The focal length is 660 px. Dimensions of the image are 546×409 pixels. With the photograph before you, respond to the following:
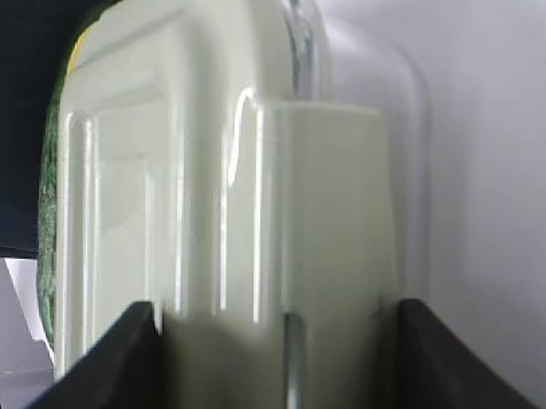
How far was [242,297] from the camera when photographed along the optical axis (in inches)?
3.81

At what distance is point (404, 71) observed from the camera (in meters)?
0.153

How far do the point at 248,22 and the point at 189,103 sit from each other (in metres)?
0.016

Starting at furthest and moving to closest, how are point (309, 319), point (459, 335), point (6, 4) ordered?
1. point (6, 4)
2. point (459, 335)
3. point (309, 319)

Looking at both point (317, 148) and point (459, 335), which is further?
point (459, 335)

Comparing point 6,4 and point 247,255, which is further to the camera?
point 6,4

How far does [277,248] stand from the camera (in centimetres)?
9.4

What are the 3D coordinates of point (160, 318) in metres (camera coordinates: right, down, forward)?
(-0.019, 0.019, 0.112)

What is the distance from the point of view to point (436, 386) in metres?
0.090

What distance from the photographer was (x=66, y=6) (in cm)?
33.3

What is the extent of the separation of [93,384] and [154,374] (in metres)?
0.018

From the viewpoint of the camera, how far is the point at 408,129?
14.9 centimetres

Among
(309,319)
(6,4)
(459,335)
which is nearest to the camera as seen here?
(309,319)

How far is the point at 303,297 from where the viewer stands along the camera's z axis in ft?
0.311

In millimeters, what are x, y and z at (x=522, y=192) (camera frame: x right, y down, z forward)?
(49, -2, 129)

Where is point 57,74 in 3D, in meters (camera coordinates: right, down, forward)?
(-0.109, -0.066, 0.337)

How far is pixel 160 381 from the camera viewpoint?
108mm

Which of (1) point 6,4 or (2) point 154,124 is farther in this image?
(1) point 6,4

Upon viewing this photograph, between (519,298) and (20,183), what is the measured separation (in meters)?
0.289

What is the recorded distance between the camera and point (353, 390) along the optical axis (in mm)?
101

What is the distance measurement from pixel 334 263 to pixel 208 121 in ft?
0.097
